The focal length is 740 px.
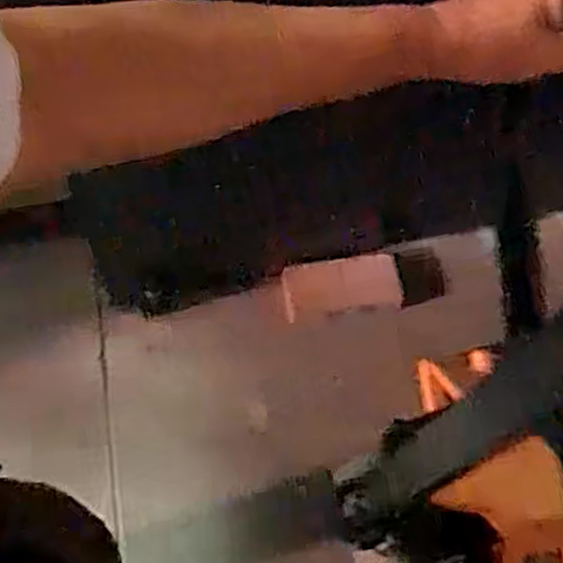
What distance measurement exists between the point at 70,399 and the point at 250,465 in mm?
362

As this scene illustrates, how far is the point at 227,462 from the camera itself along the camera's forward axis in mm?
1473

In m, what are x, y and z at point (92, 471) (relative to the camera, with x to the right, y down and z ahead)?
(-0.351, 0.339, 1.462)

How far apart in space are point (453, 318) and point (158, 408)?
0.605 meters

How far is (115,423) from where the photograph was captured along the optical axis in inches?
58.87

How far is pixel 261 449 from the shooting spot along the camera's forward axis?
4.847 feet

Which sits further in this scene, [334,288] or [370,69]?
[334,288]

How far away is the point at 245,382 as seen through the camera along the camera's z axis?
1524mm

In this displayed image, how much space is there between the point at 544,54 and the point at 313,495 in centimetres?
113.6

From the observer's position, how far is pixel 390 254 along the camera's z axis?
1569 mm

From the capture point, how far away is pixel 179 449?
1.484 m

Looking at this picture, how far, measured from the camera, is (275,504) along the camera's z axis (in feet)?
4.721

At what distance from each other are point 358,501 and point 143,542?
468mm

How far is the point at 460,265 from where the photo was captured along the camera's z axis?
155.2 cm

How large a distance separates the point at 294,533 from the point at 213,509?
152 mm

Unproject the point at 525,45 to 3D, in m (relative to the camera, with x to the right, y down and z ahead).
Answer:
(0.144, -0.139, 0.421)

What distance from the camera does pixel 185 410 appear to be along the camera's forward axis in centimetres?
151.6

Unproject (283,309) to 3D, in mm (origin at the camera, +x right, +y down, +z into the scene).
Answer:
(3, 49, 1555)

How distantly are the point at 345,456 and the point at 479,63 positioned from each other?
110.7 cm
